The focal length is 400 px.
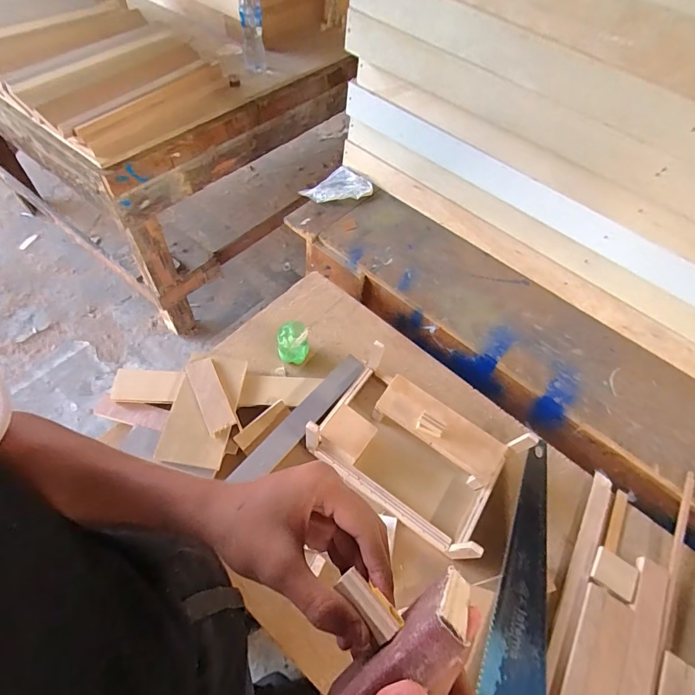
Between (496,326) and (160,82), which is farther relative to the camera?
(160,82)

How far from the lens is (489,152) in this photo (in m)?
0.789

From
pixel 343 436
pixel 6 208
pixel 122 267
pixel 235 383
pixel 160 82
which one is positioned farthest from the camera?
pixel 6 208

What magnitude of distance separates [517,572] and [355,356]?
1.418 ft

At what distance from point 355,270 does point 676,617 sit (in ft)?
2.637

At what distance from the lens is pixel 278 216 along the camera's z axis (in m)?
1.677

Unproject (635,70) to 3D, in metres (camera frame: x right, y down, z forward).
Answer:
(0.411, -0.395, 0.572)

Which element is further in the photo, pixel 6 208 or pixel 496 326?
pixel 6 208

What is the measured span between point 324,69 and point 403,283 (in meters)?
0.932

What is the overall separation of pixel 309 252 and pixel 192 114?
58.2 cm

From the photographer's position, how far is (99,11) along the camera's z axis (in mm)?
1186

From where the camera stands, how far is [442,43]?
67.5cm

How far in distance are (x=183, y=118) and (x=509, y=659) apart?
4.556ft

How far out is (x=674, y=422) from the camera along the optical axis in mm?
763

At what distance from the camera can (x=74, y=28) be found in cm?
119.6

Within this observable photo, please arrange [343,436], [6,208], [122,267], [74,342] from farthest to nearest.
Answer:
[6,208] → [74,342] → [122,267] → [343,436]

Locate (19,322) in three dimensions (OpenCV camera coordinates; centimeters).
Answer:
(-133.6, -10.3, 162.7)

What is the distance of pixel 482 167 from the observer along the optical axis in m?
0.818

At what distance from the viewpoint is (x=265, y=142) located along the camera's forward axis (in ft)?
4.409

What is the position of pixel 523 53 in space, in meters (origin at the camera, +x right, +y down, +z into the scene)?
(0.277, -0.462, 0.630)

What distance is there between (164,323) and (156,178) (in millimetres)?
704

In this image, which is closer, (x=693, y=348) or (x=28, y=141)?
(x=693, y=348)

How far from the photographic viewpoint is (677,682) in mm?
549
